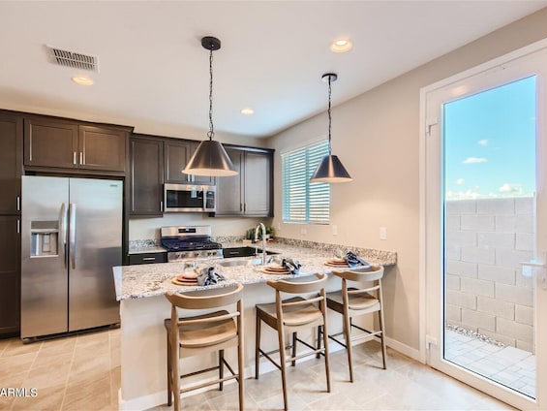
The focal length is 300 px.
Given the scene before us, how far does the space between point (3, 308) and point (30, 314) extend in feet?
1.13

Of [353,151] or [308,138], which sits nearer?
[353,151]

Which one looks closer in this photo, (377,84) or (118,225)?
(377,84)

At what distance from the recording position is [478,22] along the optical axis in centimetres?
208

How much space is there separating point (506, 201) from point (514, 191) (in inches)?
3.3

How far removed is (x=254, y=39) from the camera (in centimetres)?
226

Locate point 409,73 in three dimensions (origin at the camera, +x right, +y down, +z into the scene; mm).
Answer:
(1268, -1235, 2800)

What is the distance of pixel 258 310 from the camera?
96.2 inches

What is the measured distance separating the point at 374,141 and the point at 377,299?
5.23ft

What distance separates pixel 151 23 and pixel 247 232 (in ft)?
11.8

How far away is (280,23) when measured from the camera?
2.08 m

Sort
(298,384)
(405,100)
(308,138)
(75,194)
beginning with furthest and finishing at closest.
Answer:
(308,138), (75,194), (405,100), (298,384)

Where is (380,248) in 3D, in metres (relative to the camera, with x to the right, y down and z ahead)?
(1.10, 0.44, 3.06)

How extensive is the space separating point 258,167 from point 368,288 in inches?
113

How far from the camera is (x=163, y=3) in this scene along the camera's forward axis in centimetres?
188

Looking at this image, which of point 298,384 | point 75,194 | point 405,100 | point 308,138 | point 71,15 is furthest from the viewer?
point 308,138

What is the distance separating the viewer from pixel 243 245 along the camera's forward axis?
15.6 feet

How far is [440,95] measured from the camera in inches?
99.6

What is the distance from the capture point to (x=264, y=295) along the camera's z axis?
2.59 m

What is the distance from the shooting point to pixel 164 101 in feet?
11.7

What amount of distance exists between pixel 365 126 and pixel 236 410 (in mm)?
2857

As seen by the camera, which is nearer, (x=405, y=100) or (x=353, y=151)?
(x=405, y=100)

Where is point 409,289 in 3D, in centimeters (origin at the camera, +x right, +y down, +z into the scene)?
(126, 78, 279)
